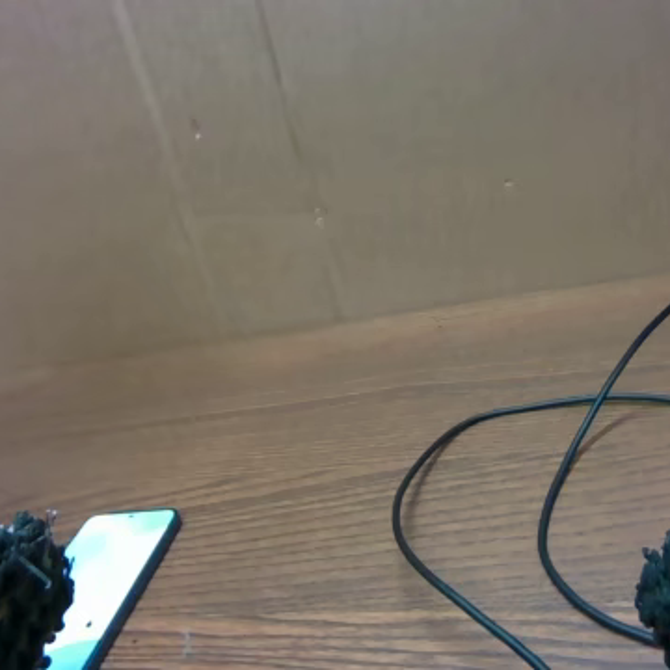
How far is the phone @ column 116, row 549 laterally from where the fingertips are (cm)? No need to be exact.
Left 17cm.
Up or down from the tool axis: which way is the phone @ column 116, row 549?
Down.
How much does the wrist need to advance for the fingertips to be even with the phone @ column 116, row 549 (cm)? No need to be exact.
22cm.
